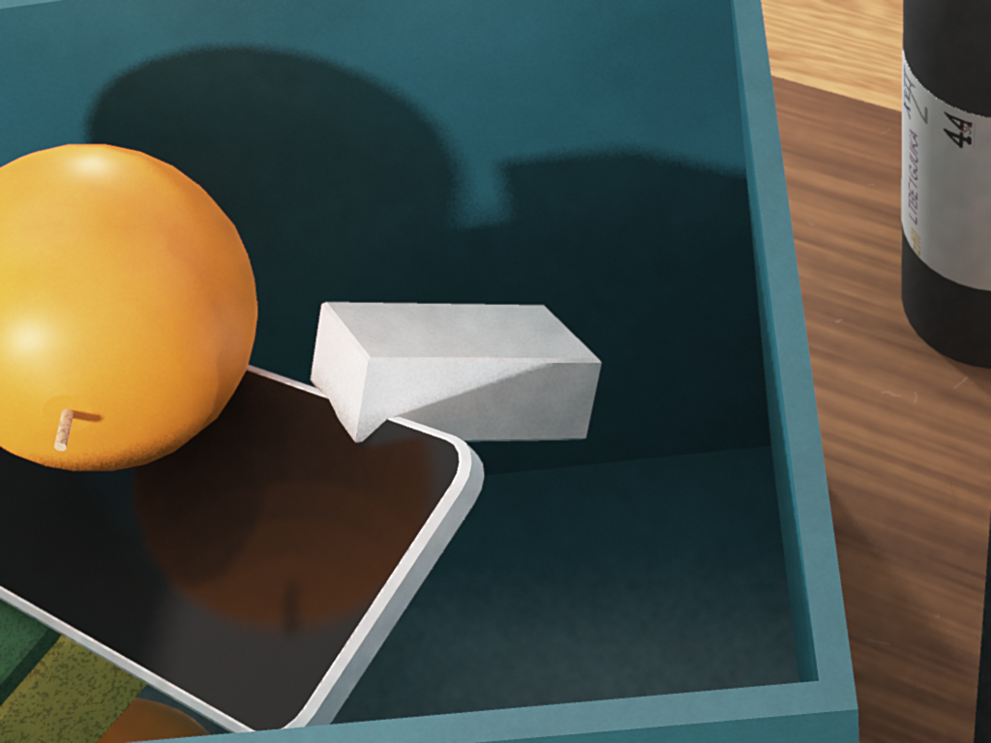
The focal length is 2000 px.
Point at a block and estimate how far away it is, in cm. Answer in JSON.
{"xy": [455, 370], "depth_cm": 43.4}
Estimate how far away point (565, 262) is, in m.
0.541
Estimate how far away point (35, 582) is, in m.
0.466
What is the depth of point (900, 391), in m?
0.624
